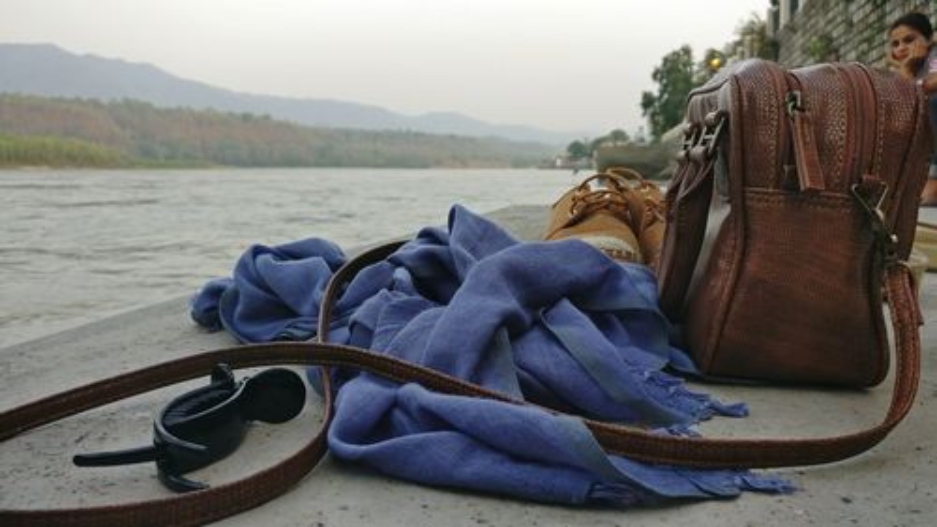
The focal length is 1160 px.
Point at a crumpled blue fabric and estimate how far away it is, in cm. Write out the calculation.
Pixel: (495, 347)
Edges: (208, 286), (788, 482)
Size in pixels = sqrt((788 - 208)^2 + (482 - 286)^2) = 612 px
Actual size: about 45.3 cm
Distance from the camera = focal length * actual size / size in pixels = 1160 * 45.3 / 612 = 85.9 cm
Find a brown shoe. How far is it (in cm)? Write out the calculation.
Pixel: (596, 216)
Edges: (563, 195), (639, 250)
Size in pixels = sqrt((639 - 563)^2 + (250 - 195)^2) = 94 px
Actual size: about 10.6 cm
Distance from the camera = focal length * actual size / size in pixels = 1160 * 10.6 / 94 = 130.8 cm
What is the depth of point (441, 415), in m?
0.770
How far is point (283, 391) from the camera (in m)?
0.827
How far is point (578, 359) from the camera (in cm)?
84.3
